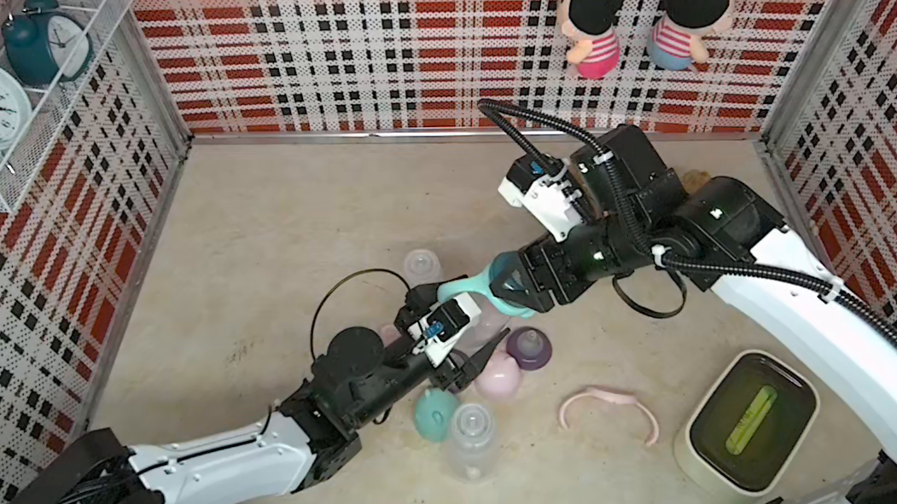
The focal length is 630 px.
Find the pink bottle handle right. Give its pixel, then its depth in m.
(609, 396), 0.849 m
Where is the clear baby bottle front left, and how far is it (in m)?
(472, 423), 0.746 m
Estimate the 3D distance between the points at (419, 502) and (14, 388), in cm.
54.6
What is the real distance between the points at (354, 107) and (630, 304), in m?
0.797
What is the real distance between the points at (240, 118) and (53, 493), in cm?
89.8
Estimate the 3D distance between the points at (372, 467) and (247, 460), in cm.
34.6
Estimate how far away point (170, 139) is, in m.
1.232
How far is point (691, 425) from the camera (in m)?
0.811
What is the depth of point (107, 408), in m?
0.912
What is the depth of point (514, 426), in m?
0.887
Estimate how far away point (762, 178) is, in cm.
118.9
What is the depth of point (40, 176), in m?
0.862
